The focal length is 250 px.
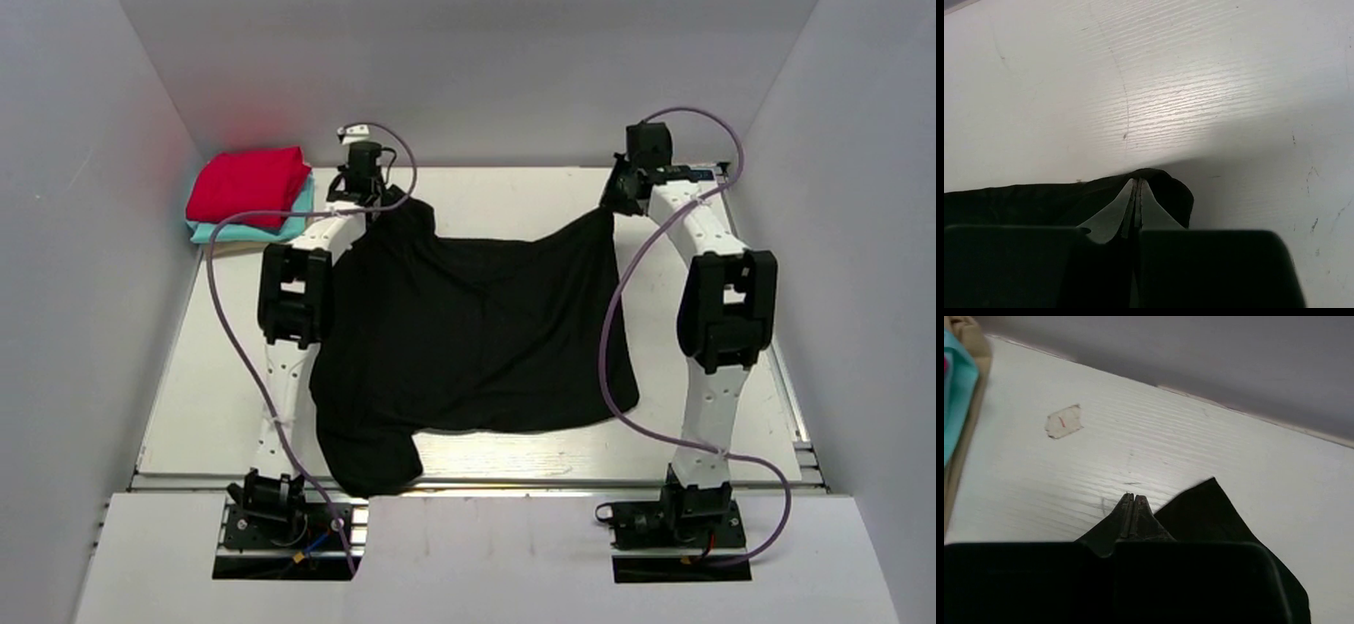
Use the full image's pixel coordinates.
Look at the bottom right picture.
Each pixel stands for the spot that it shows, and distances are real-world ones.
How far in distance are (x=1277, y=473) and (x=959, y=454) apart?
9.41 inches

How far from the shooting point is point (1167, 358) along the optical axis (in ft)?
0.611

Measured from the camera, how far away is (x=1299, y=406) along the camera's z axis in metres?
0.200

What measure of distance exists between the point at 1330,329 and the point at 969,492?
243 millimetres

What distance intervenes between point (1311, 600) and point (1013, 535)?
0.717 feet

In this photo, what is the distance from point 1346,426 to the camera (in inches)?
8.16

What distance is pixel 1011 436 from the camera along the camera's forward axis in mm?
186

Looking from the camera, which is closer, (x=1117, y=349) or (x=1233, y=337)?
(x=1233, y=337)

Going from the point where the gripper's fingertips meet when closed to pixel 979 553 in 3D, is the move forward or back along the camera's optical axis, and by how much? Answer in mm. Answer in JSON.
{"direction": "back", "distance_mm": 116}

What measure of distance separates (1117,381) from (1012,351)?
0.287 feet

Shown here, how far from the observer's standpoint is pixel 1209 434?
0.200 meters

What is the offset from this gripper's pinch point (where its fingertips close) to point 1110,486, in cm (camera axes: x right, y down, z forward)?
(-1.9, -0.7, 3.6)

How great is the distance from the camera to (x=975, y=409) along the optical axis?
18.4 centimetres

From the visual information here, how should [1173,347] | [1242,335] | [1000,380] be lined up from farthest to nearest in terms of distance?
[1000,380], [1173,347], [1242,335]

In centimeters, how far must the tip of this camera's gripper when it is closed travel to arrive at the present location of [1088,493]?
4.8

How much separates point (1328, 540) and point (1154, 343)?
7.76 inches

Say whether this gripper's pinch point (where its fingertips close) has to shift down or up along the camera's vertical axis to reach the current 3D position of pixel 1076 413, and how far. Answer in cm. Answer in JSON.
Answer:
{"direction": "up", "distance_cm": 6.2}

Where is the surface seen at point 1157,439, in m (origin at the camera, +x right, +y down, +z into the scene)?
(0.010, -0.025, 0.195)

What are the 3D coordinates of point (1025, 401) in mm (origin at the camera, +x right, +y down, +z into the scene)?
(-91, -54, 192)

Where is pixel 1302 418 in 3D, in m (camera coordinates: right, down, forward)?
(0.134, -0.045, 0.210)

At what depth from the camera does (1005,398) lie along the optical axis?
19.1 cm

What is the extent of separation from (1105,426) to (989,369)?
0.101 metres

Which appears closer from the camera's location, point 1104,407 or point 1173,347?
point 1173,347

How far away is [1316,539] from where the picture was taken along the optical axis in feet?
0.627

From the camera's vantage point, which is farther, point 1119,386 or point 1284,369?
point 1119,386

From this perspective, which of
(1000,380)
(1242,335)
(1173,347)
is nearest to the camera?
(1242,335)

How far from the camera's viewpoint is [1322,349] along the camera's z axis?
0.144 metres
